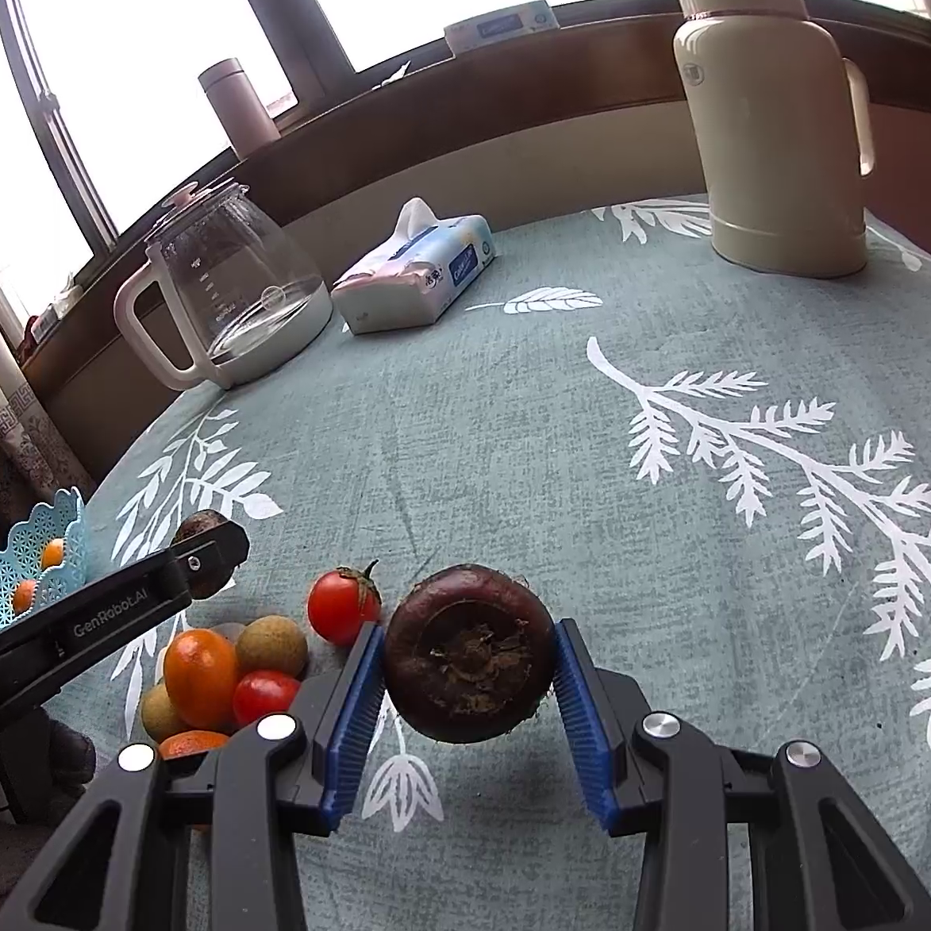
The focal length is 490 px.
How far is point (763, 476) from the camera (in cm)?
15.7
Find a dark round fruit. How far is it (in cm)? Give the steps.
Location: (471, 645)
Opposite edges: (392, 617), (542, 695)
Apparent span = √((542 − 392)² + (695 − 617)²) = 169 px
Real span ≈ 3.9 cm
Distance from the camera = focal length × real span / apparent span = 490 × 3.9 / 169 = 11.3 cm
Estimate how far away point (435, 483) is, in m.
0.22
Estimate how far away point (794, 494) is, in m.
0.15
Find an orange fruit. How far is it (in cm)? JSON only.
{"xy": [201, 671], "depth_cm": 15.7}
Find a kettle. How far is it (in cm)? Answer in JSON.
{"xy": [245, 298], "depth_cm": 41.0}
